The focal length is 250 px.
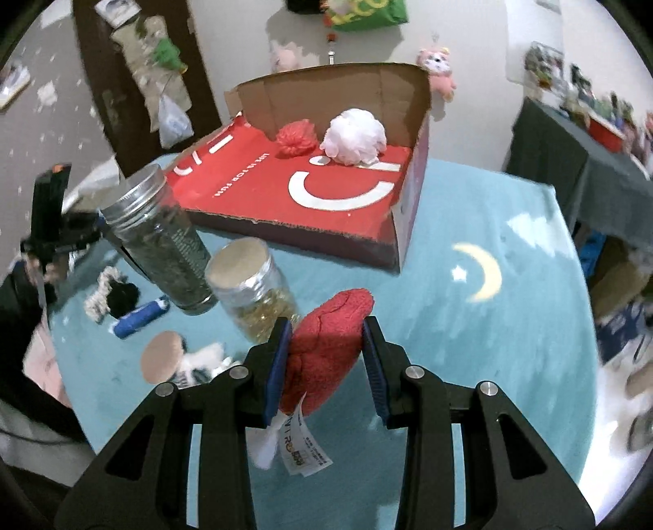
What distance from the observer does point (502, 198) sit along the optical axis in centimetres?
25.6

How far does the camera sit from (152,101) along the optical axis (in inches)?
37.30

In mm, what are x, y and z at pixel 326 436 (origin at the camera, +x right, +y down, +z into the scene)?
(1, 109, 128)

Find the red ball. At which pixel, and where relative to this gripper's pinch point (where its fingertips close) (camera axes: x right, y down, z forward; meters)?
(296, 139), offset (-0.044, -0.221, 0.222)

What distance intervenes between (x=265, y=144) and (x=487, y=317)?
1.512ft

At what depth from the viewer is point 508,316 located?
0.158 m

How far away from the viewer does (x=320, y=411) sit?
14.0cm

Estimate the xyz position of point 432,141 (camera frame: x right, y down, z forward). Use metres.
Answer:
(0.539, -0.591, 1.075)

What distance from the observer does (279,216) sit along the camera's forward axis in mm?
277

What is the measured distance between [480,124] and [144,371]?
53.28 inches

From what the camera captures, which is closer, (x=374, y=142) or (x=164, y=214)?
(x=164, y=214)

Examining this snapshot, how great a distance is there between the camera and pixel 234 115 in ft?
1.342

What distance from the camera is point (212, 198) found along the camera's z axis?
336mm

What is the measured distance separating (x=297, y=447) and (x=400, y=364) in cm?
4.7

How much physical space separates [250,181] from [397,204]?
10.30 inches

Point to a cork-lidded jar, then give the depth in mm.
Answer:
(253, 290), 127 mm

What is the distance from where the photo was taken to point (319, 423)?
0.135 metres

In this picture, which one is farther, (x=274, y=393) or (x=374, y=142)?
(x=374, y=142)

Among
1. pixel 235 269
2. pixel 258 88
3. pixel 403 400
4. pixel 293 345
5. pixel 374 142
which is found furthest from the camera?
pixel 258 88
